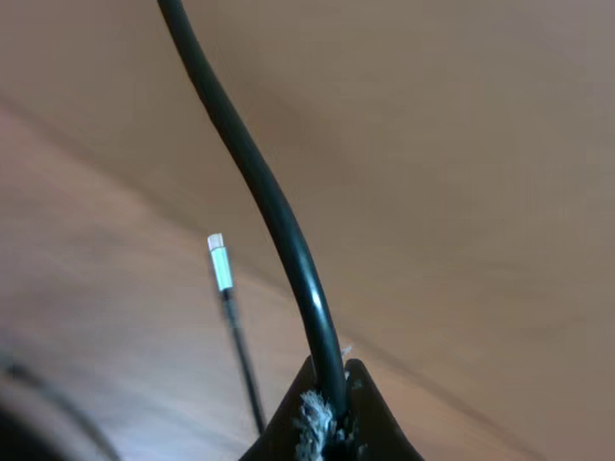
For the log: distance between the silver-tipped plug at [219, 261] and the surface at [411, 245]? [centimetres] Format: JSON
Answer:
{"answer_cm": 20.8}
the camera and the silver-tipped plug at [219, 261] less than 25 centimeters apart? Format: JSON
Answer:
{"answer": false}
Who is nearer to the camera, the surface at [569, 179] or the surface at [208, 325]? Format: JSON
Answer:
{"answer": "surface at [569, 179]"}
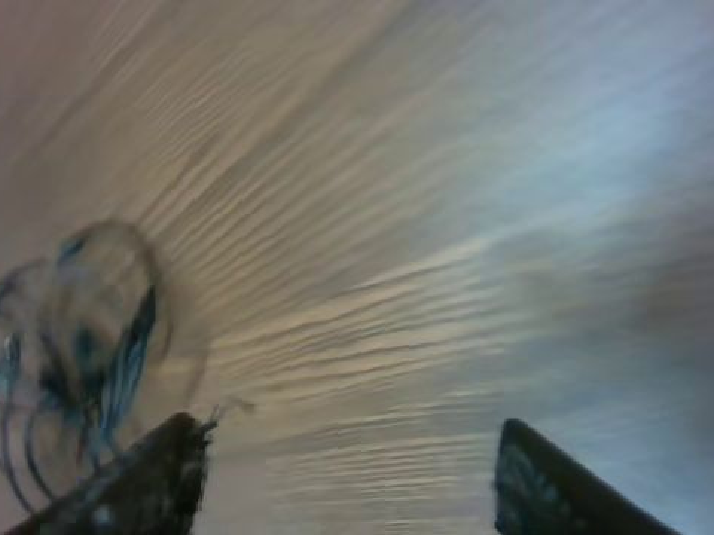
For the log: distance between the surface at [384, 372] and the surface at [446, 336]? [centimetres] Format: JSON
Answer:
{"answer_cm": 4.3}
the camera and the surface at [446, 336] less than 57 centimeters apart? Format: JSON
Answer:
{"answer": true}
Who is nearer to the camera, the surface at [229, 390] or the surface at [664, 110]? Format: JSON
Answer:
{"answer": "surface at [664, 110]"}
